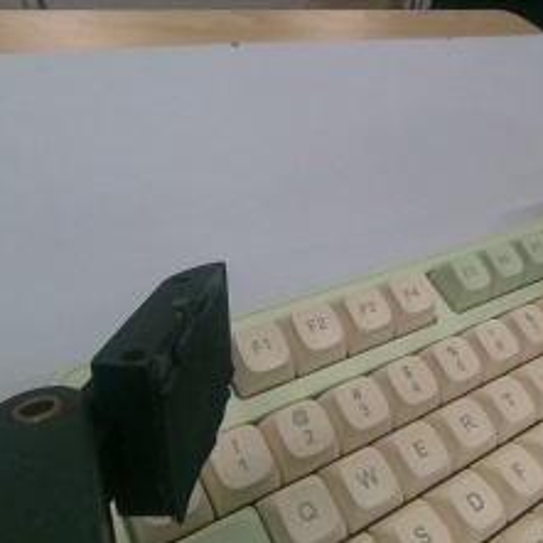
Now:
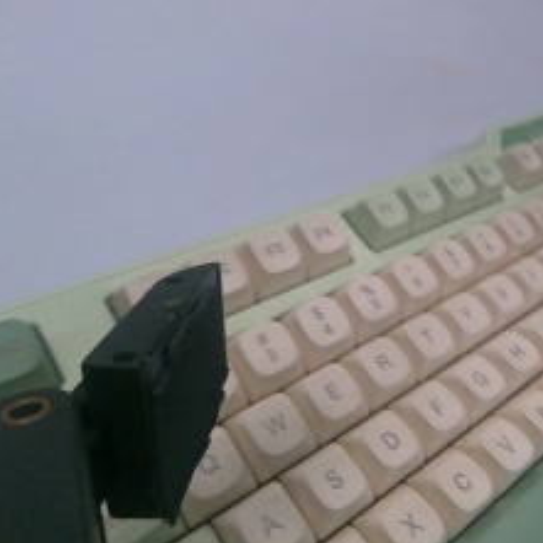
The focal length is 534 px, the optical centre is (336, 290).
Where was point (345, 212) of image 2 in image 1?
[429, 273]
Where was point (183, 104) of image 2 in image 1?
[271, 158]
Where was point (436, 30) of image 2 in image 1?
[507, 90]
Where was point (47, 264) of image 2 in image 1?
hidden
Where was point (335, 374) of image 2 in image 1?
[422, 432]
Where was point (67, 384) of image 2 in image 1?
hidden
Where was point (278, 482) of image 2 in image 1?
[370, 534]
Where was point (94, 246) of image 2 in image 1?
hidden
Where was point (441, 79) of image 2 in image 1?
[512, 139]
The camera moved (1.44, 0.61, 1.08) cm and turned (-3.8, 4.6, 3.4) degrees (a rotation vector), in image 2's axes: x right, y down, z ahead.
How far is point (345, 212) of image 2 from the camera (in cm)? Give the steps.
Match in image 1: (429, 273)
Lens distortion: small
With the camera's turn undone = (429, 273) rotated by (3.8, -4.6, -3.4) degrees = (383, 234)
Disparity in x = 383 - 345 = 38 px
Pixels from centre = 383 - 336 = 47 px
Depth = (focal length * move right - pixels from centre * move ahead) / disparity = (534 * 1.44 - 47 * 1.08) / 38 = (768.96 - 50.76) / 38 = 718.2 / 38 = 18.9 cm
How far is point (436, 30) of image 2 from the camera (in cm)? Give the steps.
Match in image 1: (507, 90)
Lens distortion: small
With the camera's turn undone = (507, 90) rotated by (3.8, -4.6, -3.4) degrees = (452, 45)
Disparity in x = 452 - 436 = 16 px
Pixels from centre = 452 - 336 = 116 px
Depth = (focal length * move right - pixels from centre * move ahead) / disparity = (534 * 1.44 - 116 * 1.08) / 16 = (768.96 - 125.28) / 16 = 643.68 / 16 = 40.2 cm
